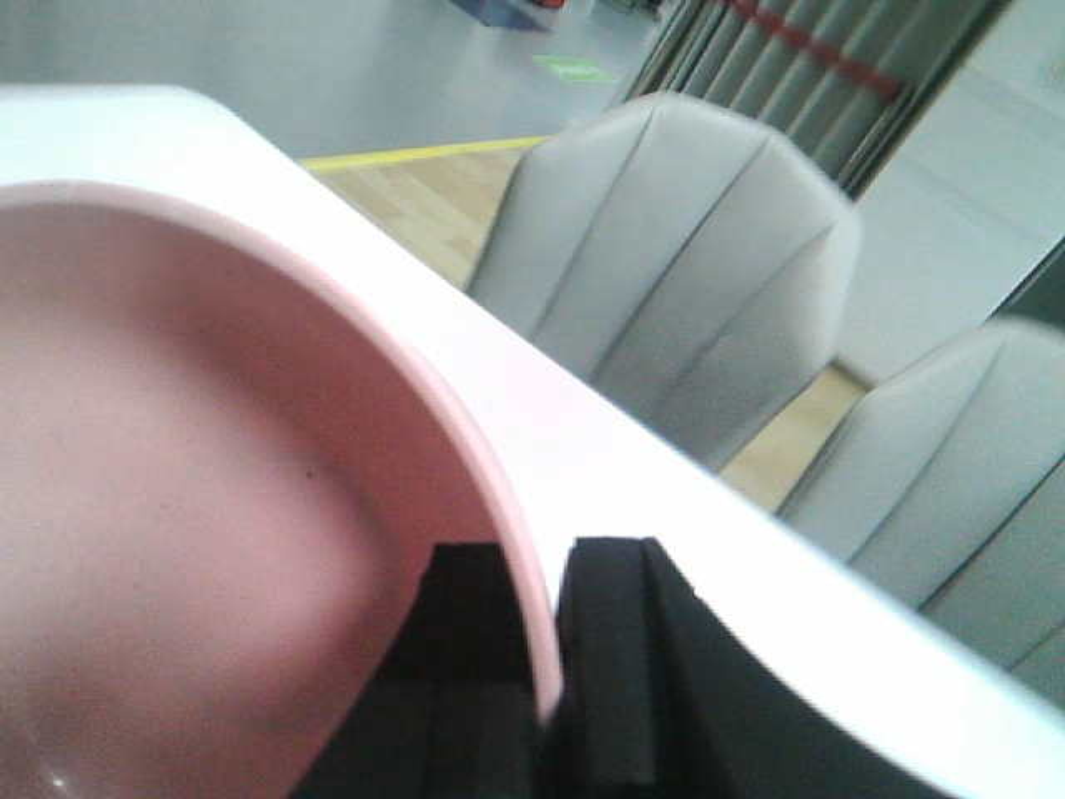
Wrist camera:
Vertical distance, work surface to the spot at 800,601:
0.0 cm.
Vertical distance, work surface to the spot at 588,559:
32.1 cm.
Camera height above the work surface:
39.5 cm.
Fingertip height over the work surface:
30.5 cm.
